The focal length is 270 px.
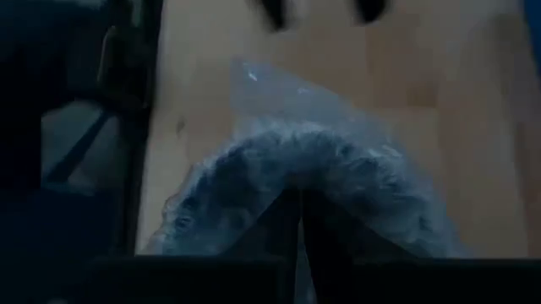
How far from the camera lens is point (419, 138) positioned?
0.577ft

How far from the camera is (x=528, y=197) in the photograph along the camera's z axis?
16.1 centimetres

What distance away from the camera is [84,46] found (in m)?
0.160

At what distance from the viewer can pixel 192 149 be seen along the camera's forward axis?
19.3cm

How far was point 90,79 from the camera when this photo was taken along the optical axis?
0.160 meters

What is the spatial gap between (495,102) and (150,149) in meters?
0.235

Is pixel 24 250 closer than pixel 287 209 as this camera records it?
No

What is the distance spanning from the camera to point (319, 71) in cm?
19.3

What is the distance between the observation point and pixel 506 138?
0.170m

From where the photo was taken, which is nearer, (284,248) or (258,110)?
(284,248)

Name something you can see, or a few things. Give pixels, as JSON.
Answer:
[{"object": "wrap", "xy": [296, 169]}]

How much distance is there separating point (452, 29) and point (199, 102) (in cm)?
18.4

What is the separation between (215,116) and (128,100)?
0.196 ft

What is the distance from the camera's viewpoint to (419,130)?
177mm

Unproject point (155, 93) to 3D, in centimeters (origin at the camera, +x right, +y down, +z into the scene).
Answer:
(-8.7, -4.5, 20.5)

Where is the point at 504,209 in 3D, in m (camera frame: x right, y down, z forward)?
(0.138, 0.034, 0.161)

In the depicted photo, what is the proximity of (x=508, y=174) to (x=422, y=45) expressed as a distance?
9.9 cm
